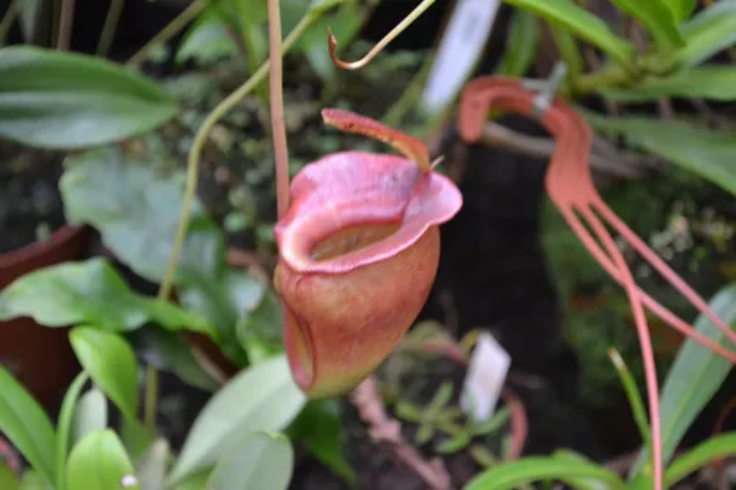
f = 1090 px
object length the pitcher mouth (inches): 2.9
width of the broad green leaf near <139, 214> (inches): 2.2
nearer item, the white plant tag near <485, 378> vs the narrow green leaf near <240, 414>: narrow green leaf
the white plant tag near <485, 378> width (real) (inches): 0.8
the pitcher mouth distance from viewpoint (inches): 17.1
